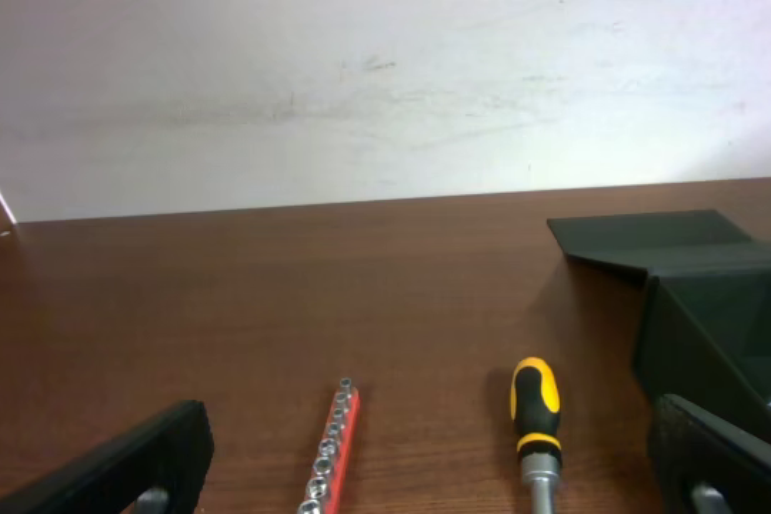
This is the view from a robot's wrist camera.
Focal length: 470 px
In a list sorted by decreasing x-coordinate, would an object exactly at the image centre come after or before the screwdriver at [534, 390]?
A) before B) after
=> B
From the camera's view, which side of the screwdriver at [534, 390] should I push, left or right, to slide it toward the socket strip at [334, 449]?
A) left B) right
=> B
